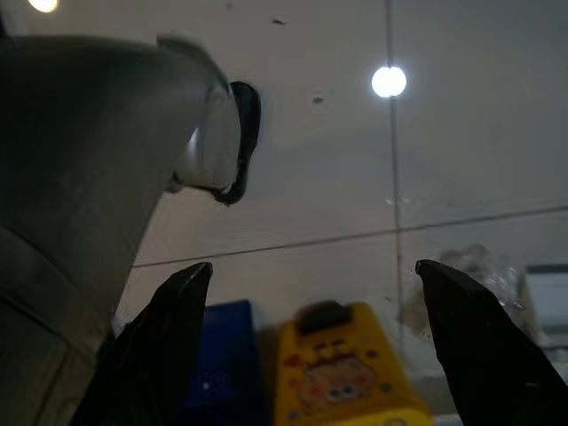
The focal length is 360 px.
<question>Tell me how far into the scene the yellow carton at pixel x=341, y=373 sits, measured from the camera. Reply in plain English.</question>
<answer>Relative to the camera, the yellow carton at pixel x=341, y=373 sits at a depth of 50.1 centimetres.</answer>
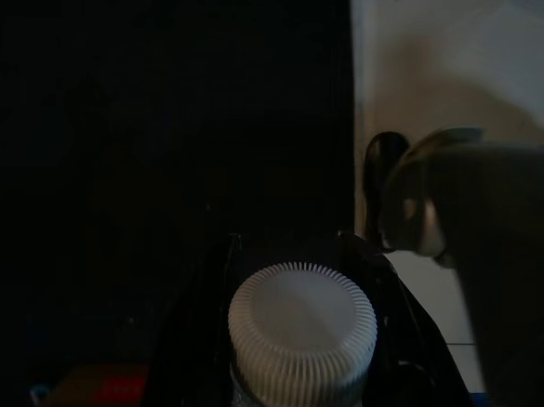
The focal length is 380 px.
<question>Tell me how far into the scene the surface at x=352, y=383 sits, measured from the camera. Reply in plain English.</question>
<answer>Relative to the camera, the surface at x=352, y=383 sits at a depth of 6.5 centimetres.</answer>
